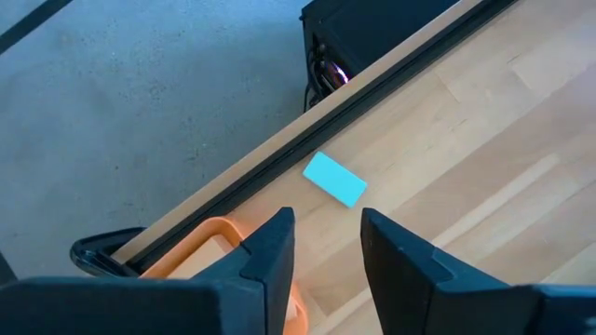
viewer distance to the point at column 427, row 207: 312 mm
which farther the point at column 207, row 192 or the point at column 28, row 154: the point at column 28, row 154
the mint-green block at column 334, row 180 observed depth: 306 mm
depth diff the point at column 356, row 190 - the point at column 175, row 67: -859 mm
